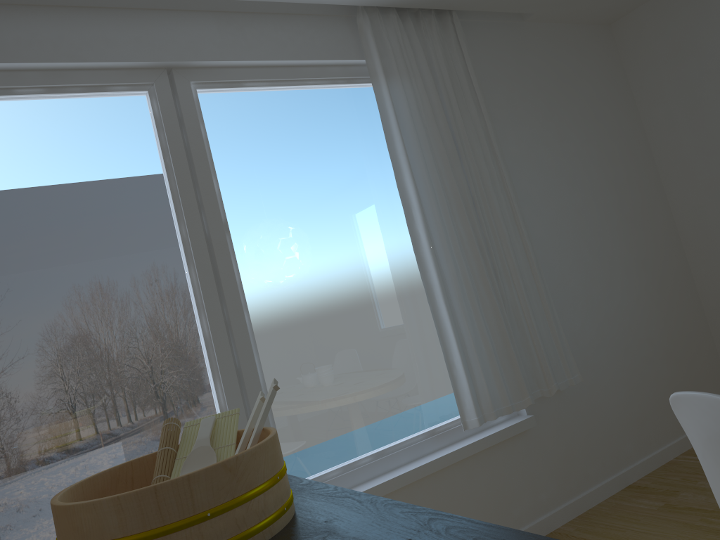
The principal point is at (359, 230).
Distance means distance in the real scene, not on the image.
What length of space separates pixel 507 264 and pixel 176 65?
1.84 m

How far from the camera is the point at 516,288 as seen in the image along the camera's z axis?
3.17 metres

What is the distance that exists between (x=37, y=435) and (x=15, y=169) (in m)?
0.97

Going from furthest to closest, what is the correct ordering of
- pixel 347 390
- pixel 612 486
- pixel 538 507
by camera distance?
pixel 612 486 → pixel 538 507 → pixel 347 390

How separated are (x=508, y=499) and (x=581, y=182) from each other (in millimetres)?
1858

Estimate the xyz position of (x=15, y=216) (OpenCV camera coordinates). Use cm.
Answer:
(-126, -5, 228)

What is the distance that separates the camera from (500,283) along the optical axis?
310cm

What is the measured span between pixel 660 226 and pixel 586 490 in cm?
177

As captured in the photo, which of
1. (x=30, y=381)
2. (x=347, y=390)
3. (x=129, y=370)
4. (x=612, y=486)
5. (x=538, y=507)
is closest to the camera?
(x=30, y=381)

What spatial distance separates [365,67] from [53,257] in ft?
5.74

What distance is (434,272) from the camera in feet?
9.66

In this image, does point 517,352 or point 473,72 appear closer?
point 517,352

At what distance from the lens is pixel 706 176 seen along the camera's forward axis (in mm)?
3873

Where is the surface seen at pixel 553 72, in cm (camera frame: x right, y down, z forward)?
(120, -98, 385)

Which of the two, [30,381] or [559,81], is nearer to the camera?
[30,381]

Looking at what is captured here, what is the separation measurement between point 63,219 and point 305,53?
133cm

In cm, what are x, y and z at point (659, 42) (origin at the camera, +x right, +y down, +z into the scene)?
(192, -121, 399)

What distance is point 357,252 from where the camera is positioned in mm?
2955

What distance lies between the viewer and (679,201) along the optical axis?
13.3 ft

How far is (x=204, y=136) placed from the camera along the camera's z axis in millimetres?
2701

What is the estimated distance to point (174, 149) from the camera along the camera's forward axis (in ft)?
8.54

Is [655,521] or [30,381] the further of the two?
[655,521]

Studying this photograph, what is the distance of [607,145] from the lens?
393 cm
